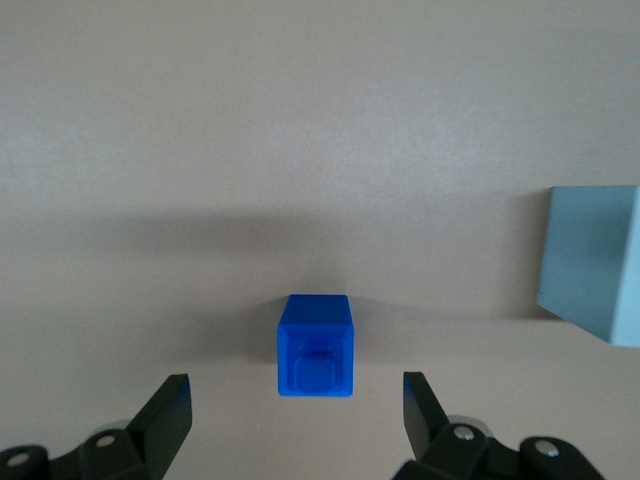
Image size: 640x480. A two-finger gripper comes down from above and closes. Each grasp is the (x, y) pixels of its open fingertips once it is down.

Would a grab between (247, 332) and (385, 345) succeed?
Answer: Yes

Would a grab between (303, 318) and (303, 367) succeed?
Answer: No

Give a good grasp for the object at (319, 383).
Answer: [[264, 343], [368, 347]]

